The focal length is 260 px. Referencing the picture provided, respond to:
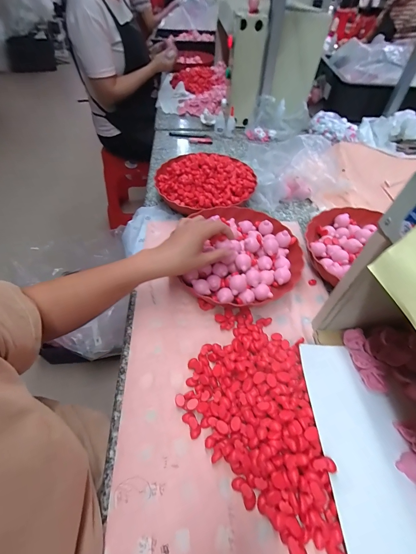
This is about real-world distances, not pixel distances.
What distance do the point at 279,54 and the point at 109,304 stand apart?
88.1cm

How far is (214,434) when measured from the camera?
32.3 centimetres

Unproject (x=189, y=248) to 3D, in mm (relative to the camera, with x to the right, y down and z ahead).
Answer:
(-28, -43, 386)

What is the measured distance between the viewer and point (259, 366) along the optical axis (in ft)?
1.203

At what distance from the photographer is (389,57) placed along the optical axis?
2.763 ft

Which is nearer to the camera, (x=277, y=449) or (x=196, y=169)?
(x=277, y=449)

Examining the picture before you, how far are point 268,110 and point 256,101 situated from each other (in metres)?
0.057

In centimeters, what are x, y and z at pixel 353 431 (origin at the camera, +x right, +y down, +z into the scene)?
(18.8, 20.1, 33.7)

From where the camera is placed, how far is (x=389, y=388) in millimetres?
352

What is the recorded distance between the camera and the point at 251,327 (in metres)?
0.417

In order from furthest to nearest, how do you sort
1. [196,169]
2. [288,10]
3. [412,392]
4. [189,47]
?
[189,47], [288,10], [196,169], [412,392]

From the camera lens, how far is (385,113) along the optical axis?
0.873 metres

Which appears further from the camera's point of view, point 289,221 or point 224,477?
point 289,221

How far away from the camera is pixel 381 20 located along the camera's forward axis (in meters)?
1.439

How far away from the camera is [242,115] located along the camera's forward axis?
0.868 m

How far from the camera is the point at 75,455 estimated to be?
0.786ft

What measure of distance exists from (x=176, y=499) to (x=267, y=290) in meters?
0.307

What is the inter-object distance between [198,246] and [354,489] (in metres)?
0.359

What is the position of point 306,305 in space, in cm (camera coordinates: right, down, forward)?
(17.4, 5.1, 45.7)

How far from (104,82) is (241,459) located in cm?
122.2

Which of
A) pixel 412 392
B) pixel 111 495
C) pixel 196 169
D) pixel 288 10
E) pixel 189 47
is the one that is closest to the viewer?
pixel 111 495

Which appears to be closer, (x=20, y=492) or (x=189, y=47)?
(x=20, y=492)

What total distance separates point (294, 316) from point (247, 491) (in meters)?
0.253
